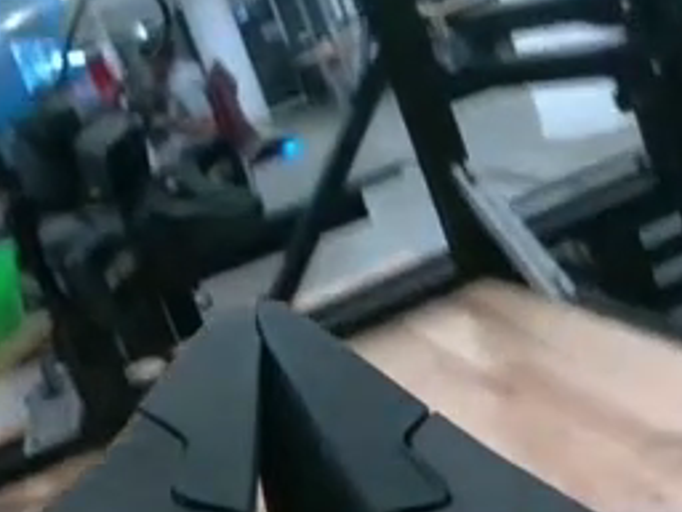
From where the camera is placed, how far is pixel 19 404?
2.685ft

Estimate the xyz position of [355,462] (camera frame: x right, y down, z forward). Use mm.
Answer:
(1, 16, 70)

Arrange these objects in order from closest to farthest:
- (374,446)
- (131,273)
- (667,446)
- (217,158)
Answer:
(374,446)
(667,446)
(131,273)
(217,158)

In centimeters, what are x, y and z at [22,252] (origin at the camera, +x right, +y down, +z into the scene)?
(-25.8, -0.2, 67.0)

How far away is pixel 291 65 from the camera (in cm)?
461.0

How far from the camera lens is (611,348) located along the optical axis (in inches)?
24.79

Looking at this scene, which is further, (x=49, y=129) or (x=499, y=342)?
(x=499, y=342)

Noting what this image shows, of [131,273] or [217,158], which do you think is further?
[217,158]

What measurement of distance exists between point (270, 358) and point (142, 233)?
0.526 meters

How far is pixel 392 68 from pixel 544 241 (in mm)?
215

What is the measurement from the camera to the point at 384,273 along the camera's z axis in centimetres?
88.3

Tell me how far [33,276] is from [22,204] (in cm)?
6.0

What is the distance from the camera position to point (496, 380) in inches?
24.90

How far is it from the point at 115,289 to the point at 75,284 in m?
0.030

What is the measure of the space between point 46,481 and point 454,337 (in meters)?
0.356

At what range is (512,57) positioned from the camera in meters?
0.950

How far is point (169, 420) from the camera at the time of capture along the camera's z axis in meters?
0.073

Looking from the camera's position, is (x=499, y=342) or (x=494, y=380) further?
(x=499, y=342)

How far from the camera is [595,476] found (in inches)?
19.43

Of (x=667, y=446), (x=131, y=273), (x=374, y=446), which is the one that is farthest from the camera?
(x=131, y=273)

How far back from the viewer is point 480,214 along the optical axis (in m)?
0.801

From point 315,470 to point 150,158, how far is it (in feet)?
1.930

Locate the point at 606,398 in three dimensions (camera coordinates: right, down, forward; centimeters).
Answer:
(15.4, 8.4, 56.5)
